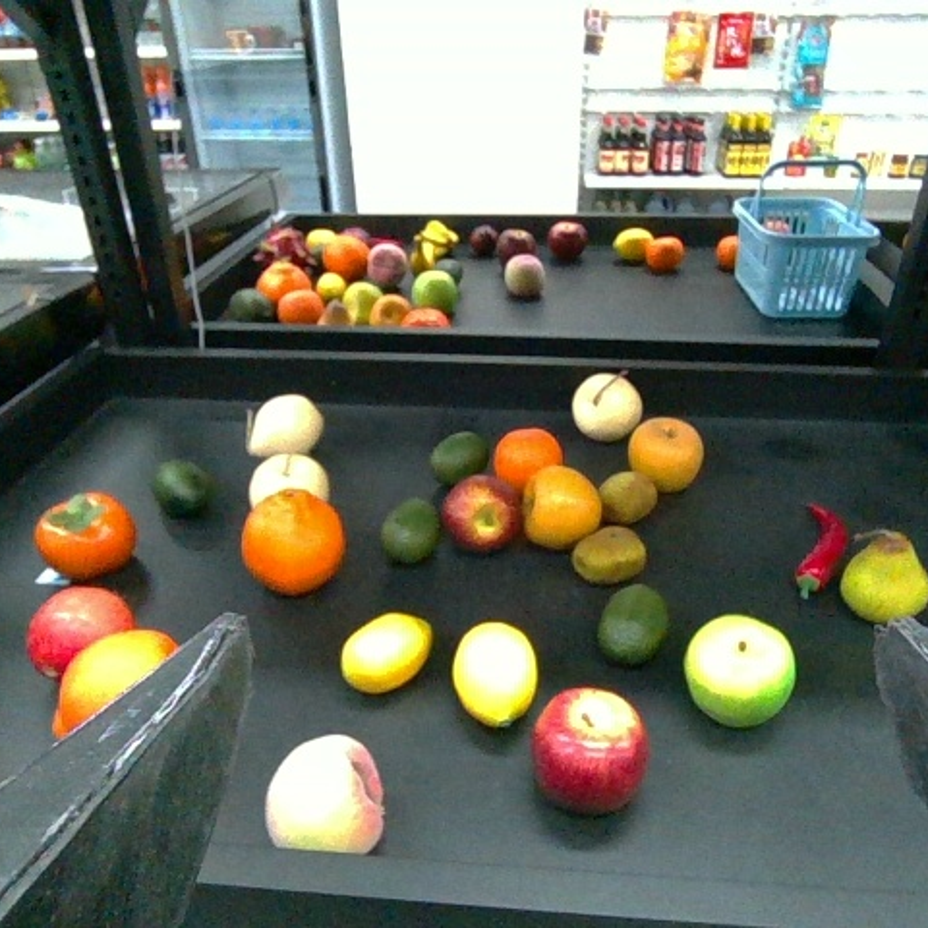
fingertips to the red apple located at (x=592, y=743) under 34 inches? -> Yep.
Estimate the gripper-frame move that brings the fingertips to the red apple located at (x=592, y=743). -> Right: 2.2 inches, down: 13.6 inches and forward: 11.0 inches.
